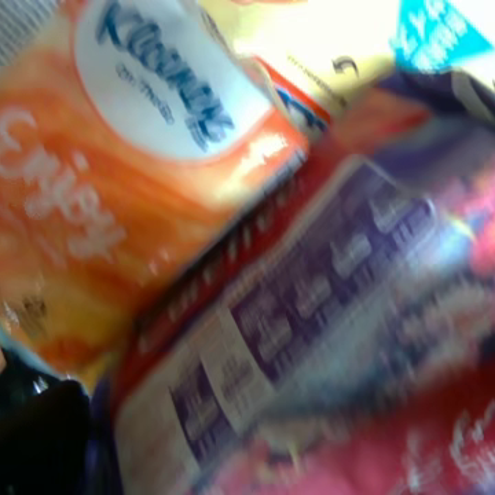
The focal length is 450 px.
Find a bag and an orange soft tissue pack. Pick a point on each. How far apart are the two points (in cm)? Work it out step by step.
Bag: pixel (352, 358), depth ~ 7.2 cm
Orange soft tissue pack: pixel (123, 143), depth ~ 8.3 cm
Difference in the image plane ~ 5.6 cm
Depth difference = 8.3 - 7.2 = 1.1 cm
Straight-line distance = sqrt(difference in the image plane**2 + depth difference**2) = sqrt(5.6**2 + 1.1**2) = 5.7 cm
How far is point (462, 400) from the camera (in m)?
0.085
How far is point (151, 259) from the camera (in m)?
0.090
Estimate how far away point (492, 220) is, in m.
0.072
